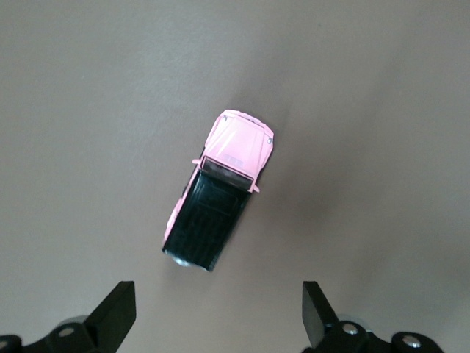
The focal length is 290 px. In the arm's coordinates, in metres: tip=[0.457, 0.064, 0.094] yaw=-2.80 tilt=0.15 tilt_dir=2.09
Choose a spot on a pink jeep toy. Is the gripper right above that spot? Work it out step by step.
Pink jeep toy: pixel (237, 150)
Going straight down, the gripper lands at: (221, 243)
Offset right in the picture ≈ 0.014 m
Offset up in the picture ≈ 0.069 m
Picture right, in the arm's axes = (cos(yaw), sin(yaw)) = (cos(-2.80), sin(-2.80)) = (-0.942, -0.335)
Picture up, in the arm's axes = (-sin(yaw), cos(yaw)) = (0.335, -0.942)
Move = offset right × picture right + offset up × picture up = 0.014 × (-0.942, -0.335) + 0.069 × (0.335, -0.942) = (0.010, -0.070) m
Target = tip + move = (0.457, 0.064) + (0.010, -0.070) = (0.467, -0.006) m
Length of the move = √(0.010² + (-0.070)²) = 0.071 m
Lined up (within 0.02 m)? 0.071 ≥ 0.02, so no
